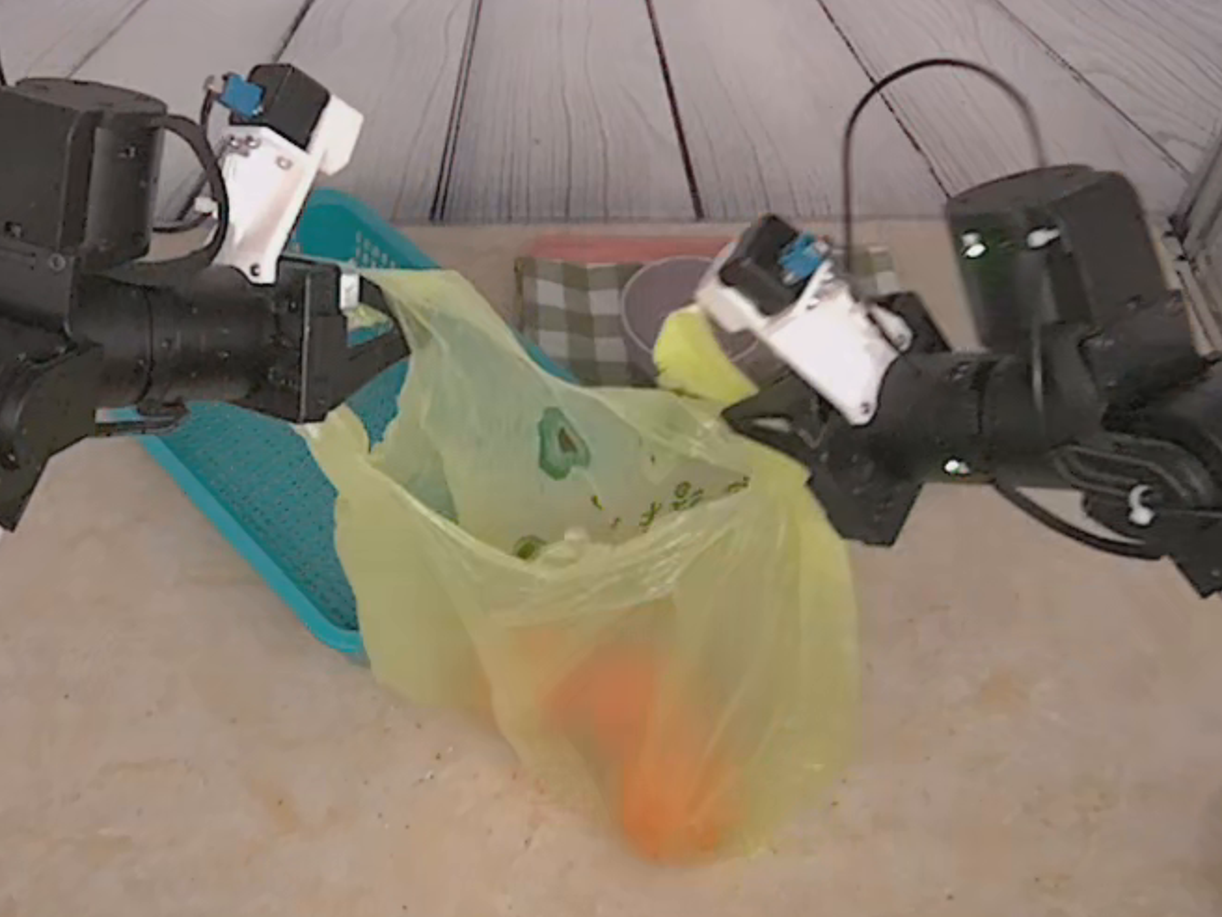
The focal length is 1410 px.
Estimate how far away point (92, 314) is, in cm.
53.5
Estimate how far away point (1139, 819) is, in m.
0.90
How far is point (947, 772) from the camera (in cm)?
91.8
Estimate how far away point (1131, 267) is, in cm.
51.2
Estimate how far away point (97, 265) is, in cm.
53.2
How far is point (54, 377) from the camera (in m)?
0.48
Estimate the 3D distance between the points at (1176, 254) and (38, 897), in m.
1.05
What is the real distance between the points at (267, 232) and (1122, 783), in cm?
69.1
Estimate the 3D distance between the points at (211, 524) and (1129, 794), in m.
0.62
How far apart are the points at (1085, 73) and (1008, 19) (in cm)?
9.8
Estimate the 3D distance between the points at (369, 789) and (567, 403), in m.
0.34
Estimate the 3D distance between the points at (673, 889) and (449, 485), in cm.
31.2
